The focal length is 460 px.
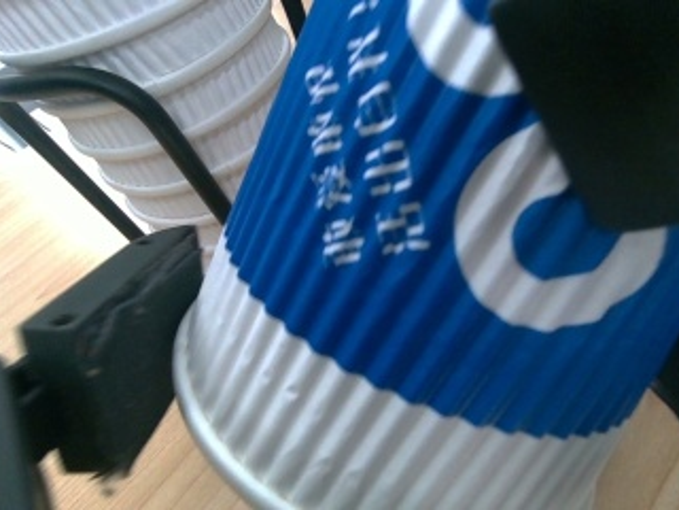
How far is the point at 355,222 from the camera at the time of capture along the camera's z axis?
0.052m

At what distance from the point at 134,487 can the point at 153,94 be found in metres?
0.145

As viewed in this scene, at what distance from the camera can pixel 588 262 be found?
0.046m

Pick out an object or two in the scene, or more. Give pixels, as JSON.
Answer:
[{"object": "thin black wire holder", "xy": [164, 130]}]

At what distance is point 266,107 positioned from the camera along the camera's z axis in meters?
0.144

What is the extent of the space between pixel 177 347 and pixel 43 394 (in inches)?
0.77

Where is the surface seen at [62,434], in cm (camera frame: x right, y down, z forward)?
(-4.0, 2.6, 6.9)

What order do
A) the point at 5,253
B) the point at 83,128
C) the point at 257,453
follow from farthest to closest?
the point at 5,253 → the point at 83,128 → the point at 257,453

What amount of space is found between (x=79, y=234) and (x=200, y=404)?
0.917ft

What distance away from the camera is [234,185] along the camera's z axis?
0.146 metres

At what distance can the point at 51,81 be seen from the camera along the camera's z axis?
11.5 centimetres

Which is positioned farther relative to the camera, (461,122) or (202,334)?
(202,334)

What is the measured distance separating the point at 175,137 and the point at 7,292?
0.761ft

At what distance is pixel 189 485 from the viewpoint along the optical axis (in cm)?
17.4

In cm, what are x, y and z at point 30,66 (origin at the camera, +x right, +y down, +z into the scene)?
(-7.4, -4.6, 11.7)

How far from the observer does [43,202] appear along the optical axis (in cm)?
35.0

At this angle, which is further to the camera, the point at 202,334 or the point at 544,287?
the point at 202,334

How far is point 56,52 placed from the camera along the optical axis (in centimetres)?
11.2
